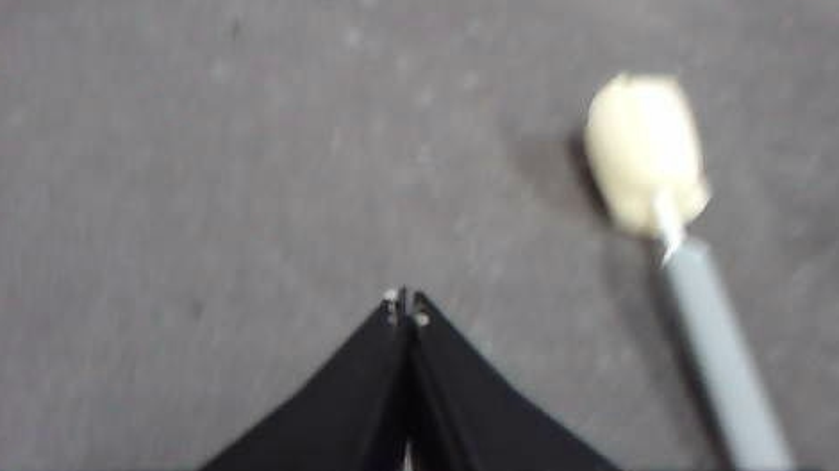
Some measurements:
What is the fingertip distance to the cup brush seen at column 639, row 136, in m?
Approximately 0.330 meters.

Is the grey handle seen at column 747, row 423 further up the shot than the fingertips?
No.

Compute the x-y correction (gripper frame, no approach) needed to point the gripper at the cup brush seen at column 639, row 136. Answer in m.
It's 0.122 meters right and 0.069 meters down.

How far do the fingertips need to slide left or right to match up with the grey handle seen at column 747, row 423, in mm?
It's 126 millimeters right.

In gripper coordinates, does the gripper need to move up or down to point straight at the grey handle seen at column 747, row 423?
Go down.

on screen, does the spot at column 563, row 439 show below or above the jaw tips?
In the image, the spot at column 563, row 439 is below the jaw tips.

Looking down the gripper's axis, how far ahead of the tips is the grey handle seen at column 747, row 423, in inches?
About 5.7 inches.

